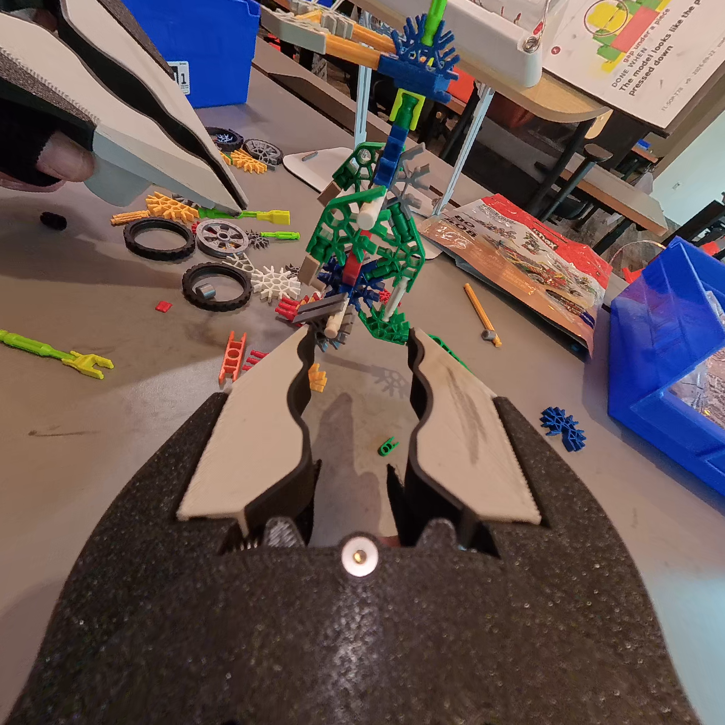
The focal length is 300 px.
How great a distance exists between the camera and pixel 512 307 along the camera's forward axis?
35.1cm

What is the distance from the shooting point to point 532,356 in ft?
0.998

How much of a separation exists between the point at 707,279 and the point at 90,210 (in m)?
0.665

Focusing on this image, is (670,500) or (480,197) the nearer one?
(670,500)

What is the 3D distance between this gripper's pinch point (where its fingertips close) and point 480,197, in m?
0.541

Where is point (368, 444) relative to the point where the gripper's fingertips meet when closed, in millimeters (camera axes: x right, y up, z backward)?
(3, -65, -35)

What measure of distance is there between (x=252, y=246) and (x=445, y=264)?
0.706 feet

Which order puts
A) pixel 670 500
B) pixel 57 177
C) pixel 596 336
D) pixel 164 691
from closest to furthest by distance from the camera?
pixel 164 691
pixel 57 177
pixel 670 500
pixel 596 336

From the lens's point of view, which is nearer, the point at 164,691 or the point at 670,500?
the point at 164,691

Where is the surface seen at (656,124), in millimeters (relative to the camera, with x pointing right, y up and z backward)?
(214, 173, -221)

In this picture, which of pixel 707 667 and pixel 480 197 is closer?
pixel 707 667

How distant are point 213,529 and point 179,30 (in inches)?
18.58

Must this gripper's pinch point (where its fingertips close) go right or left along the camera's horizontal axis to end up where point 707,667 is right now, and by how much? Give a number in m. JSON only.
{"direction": "right", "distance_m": 0.197}

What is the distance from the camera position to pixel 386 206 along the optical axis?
0.133 meters

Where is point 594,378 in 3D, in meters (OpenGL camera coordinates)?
(0.242, -0.016, -0.317)

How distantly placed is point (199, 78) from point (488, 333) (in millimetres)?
444

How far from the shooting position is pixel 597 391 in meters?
0.305

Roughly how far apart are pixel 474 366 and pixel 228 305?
0.202 m

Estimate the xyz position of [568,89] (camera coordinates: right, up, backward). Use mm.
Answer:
(162, 214, -239)

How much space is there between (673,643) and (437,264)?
34.0 cm

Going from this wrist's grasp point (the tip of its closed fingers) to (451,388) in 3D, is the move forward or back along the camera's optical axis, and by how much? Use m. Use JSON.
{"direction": "back", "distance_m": 0.056}

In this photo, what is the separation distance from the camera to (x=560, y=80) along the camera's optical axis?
9.46 inches

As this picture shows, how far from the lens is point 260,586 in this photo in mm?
48

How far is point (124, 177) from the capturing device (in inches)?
6.10

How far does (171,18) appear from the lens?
0.296 m

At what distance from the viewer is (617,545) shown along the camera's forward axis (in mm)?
57

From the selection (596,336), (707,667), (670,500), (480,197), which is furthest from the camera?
(480,197)
